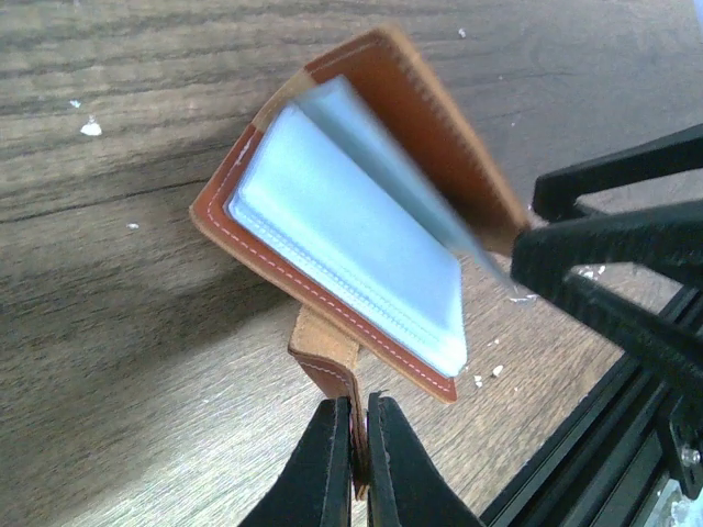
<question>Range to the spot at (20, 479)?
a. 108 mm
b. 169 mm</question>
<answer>a</answer>
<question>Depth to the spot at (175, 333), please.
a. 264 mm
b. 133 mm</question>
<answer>b</answer>
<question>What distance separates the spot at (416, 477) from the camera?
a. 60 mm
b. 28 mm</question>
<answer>a</answer>
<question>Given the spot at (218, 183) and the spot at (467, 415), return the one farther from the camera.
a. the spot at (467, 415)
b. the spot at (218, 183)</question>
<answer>a</answer>
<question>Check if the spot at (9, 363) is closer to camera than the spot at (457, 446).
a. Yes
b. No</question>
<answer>a</answer>
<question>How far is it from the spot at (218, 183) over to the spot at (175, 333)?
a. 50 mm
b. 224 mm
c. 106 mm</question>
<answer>a</answer>
